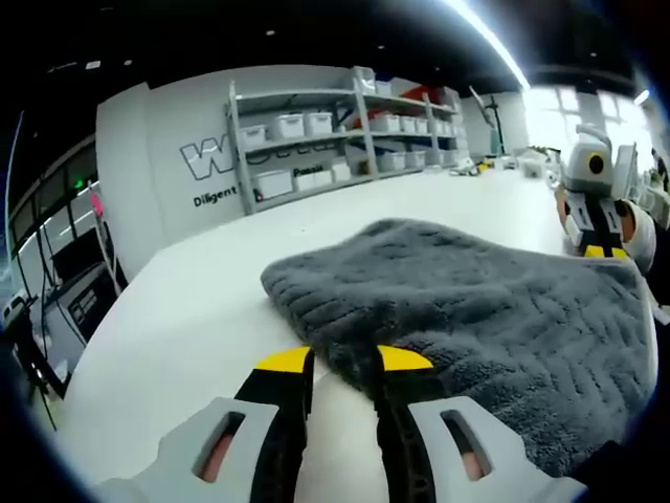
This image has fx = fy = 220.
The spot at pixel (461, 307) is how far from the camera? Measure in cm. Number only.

11.9

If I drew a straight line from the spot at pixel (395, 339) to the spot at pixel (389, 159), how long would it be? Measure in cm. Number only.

320.0

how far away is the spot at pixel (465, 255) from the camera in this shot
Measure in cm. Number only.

18.4

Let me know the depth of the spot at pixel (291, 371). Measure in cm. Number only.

8.2

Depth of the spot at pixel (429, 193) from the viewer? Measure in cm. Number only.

64.5

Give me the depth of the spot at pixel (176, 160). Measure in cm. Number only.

179.8

